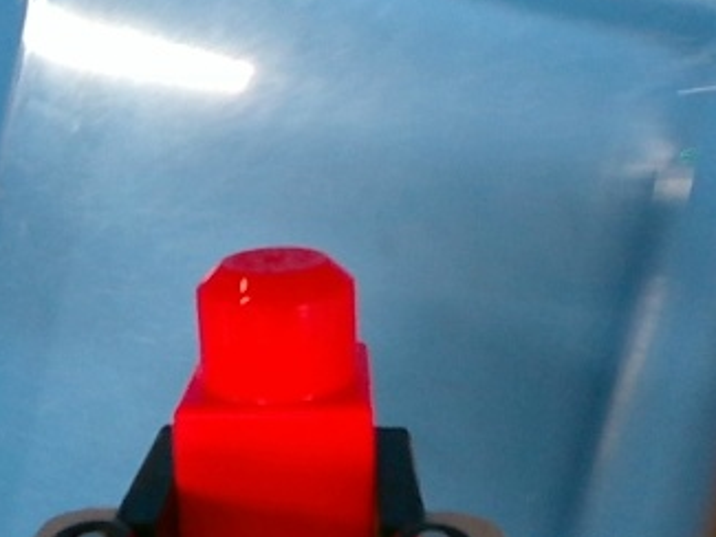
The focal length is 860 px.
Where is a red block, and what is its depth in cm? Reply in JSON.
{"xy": [272, 425], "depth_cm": 13.1}
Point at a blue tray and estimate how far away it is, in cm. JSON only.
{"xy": [192, 45], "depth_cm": 26.9}
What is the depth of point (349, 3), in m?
0.269
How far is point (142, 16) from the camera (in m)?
0.268
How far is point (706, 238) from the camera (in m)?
0.263
